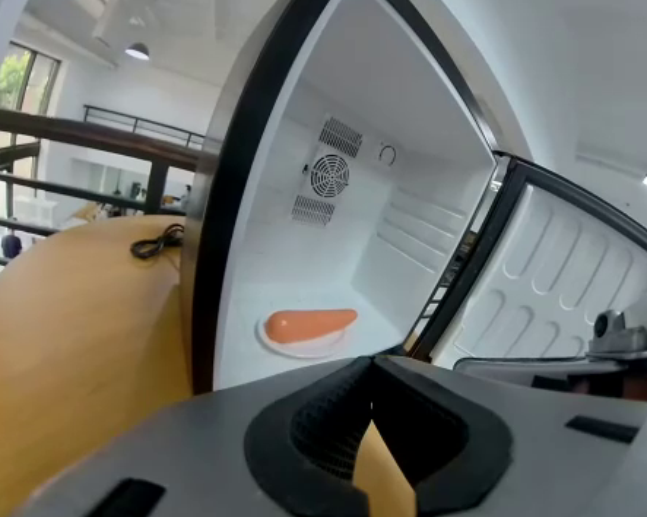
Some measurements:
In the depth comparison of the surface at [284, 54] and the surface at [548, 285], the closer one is the surface at [284, 54].
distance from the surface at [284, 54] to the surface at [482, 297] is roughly 43.3 centimeters
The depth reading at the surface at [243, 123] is 12.9 centimeters.
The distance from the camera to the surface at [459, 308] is 34.8 centimeters.
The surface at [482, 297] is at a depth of 33.0 centimeters.
